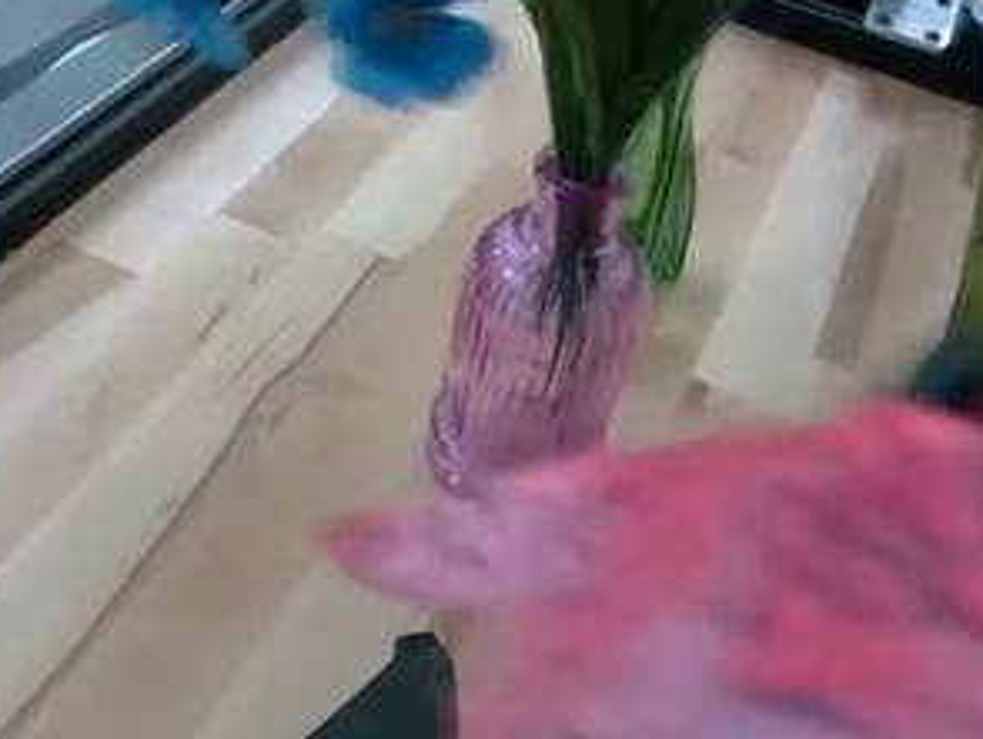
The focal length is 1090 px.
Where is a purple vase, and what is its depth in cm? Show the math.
Location: (536, 369)
Endpoints: (457, 311), (628, 368)
Size in the image = √((628 − 457)² + (368 − 311)²) = 180 px
Real size ≈ 5.8 cm
Depth = focal length × real size ÷ size in the image = 1090 × 5.8 ÷ 180 = 35.1 cm
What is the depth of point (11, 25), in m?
2.12
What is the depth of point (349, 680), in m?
0.34
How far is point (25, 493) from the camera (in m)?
0.37
